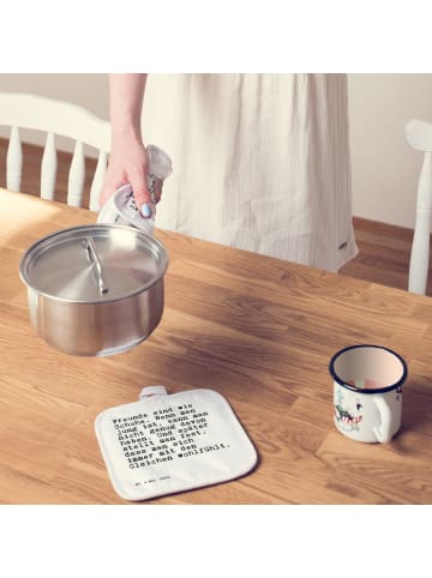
[request] how wide is the white pot holder at pixel [172, 443], more than 0.3 m? Answer yes or no.
[reply] no
[request] How big is the pot lid at pixel [94, 263] along its longest side, in metres?
[reply] around 0.17 m
[request] wondering how long the enamel mug at pixel [367, 392] is
(Unit: metres)
[reply] It measures roughly 0.11 m.
[request] Tell me if the enamel mug at pixel [367, 392] would slide into a 0.2 m opening without touching the sides. Answer yes or no.
[reply] yes
